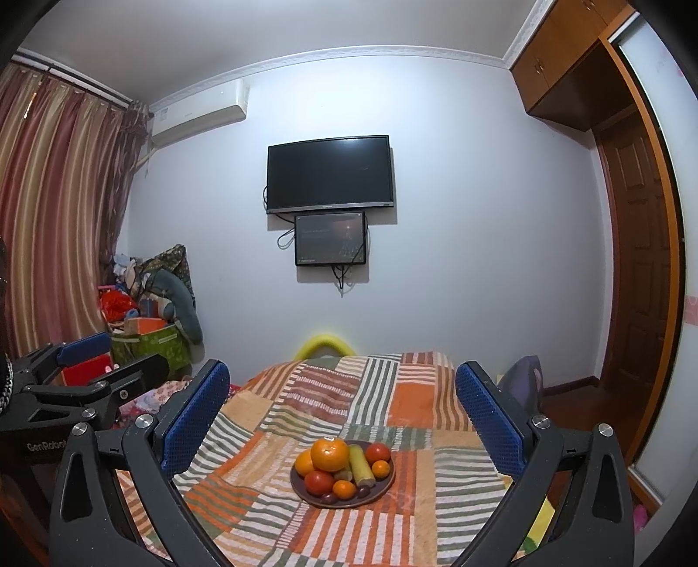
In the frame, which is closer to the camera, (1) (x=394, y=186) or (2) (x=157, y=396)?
(2) (x=157, y=396)

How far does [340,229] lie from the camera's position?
4.644ft

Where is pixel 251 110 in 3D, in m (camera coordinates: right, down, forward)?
(-0.620, -1.229, 1.484)

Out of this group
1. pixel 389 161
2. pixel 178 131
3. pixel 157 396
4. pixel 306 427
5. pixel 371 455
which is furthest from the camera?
pixel 178 131

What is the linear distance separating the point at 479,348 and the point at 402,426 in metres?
1.107

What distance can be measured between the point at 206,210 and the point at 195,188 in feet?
0.686

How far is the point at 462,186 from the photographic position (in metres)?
1.381

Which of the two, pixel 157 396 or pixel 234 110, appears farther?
pixel 234 110

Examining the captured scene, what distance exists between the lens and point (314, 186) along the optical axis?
4.661 ft

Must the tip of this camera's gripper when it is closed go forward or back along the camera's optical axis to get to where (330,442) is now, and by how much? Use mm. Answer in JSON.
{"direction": "forward", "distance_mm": 275}

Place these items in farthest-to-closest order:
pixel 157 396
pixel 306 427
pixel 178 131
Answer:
pixel 178 131 > pixel 157 396 > pixel 306 427

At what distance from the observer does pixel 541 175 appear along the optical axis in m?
1.291

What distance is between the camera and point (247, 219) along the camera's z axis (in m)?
1.555

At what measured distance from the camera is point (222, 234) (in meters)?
1.585

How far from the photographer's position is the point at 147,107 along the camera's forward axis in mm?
1455

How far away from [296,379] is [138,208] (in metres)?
1.993

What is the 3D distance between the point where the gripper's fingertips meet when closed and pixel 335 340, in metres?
1.432

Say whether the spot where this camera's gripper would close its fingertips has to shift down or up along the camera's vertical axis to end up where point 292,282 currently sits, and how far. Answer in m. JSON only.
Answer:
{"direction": "up", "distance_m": 0.077}

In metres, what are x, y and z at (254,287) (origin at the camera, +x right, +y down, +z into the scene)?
(-0.534, -0.013, 1.591)

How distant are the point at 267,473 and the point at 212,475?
0.367ft

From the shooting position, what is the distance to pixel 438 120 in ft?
4.434

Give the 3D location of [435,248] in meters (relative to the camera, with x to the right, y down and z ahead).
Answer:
(0.523, -0.229, 1.438)

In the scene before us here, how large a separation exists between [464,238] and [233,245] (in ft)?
4.566

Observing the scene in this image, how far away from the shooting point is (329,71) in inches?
54.90

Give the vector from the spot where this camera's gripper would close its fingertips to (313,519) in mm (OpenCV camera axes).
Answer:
(-45, 319, 173)

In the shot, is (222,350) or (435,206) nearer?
(435,206)

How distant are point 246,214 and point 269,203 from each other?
0.198m
